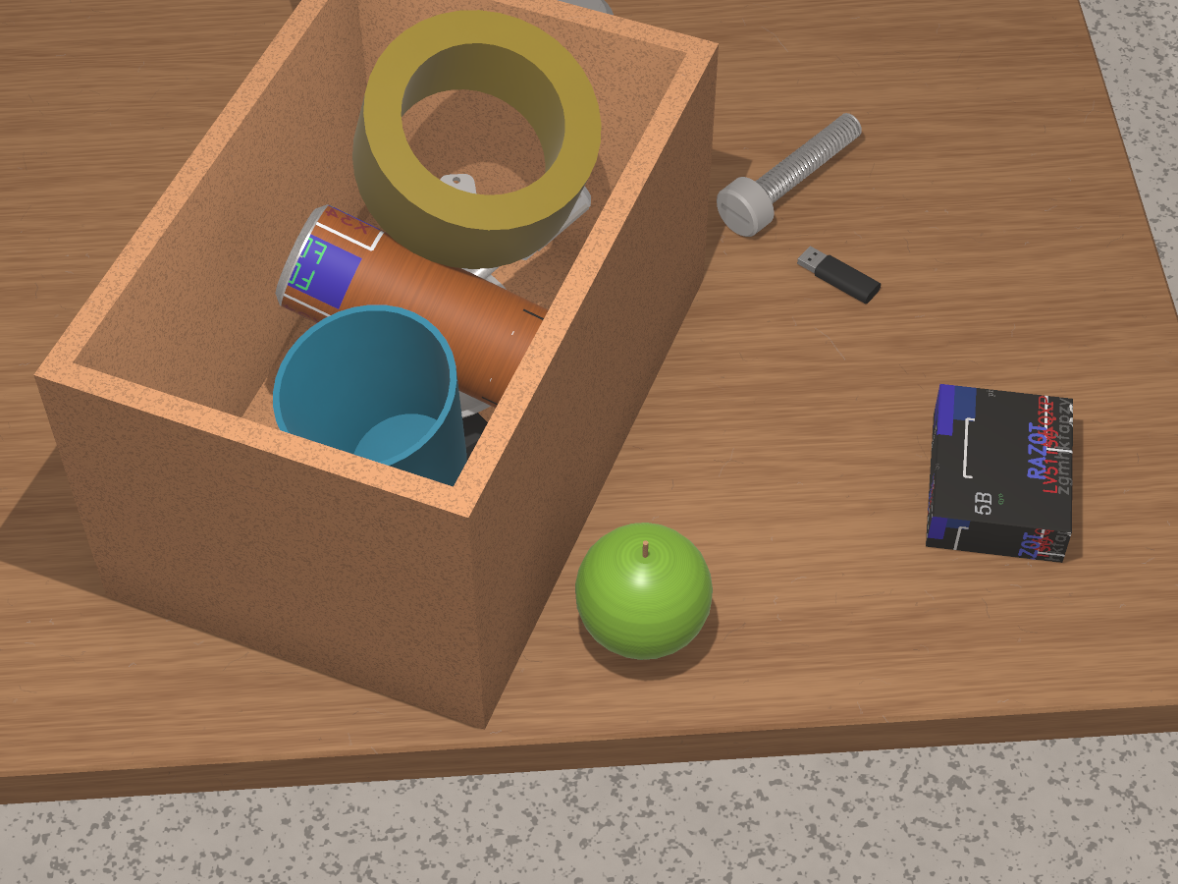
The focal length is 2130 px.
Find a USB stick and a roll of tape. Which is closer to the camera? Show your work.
USB stick: at (839, 275), depth ≈ 114.9 cm
Roll of tape: at (500, 72), depth ≈ 100.9 cm
Compare the depths: 100.9 < 114.9
Answer: roll of tape
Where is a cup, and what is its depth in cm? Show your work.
Location: (376, 391)
Opposite edges: (288, 352), (461, 408)
Size in the image = √((461 − 288)² + (408 − 352)²) = 182 px
True size ≈ 8.4 cm
Depth = focal length × true size / size in the image = 2130 × 8.4 / 182 = 98.3 cm
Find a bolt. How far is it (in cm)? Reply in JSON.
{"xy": [759, 196], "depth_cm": 115.7}
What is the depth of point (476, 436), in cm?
104.5
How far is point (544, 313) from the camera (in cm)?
100.5
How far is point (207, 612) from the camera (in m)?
1.005
